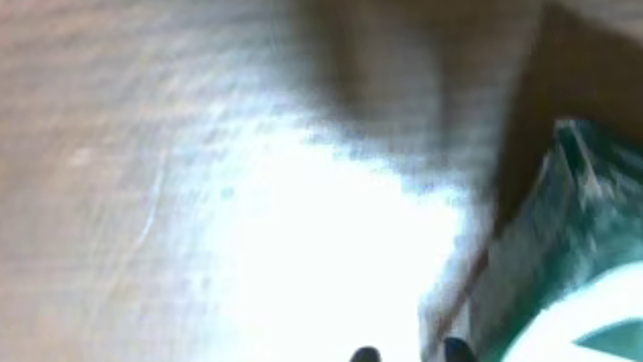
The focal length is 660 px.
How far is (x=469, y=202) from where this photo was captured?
0.380ft

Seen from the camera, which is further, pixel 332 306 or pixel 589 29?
pixel 332 306

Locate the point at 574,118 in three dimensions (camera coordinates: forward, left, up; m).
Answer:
(0.106, -0.042, 0.010)

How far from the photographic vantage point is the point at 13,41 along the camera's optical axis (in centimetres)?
11.6

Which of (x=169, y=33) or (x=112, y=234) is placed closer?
(x=169, y=33)

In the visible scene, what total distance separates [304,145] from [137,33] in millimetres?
33

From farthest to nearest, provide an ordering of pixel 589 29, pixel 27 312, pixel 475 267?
pixel 27 312 → pixel 475 267 → pixel 589 29

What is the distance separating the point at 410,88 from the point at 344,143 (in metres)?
0.015

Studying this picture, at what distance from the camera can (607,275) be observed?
0.088 metres

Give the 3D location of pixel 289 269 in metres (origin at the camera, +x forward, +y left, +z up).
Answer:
(0.128, 0.006, -0.017)

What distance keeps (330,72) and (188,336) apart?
65 mm

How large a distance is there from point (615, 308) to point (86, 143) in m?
0.093

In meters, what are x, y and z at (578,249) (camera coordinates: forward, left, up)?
(0.089, -0.036, -0.009)

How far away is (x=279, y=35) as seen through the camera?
0.354 feet

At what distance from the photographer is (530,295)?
0.308 feet

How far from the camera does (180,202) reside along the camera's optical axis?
125mm

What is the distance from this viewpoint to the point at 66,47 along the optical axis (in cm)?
11.5

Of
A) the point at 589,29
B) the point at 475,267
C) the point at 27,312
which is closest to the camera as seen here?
the point at 589,29

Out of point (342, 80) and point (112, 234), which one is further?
point (112, 234)

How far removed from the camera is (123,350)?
14.5 centimetres

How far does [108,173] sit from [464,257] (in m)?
0.067

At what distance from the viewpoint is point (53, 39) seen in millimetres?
115

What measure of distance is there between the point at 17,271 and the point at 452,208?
8.8cm
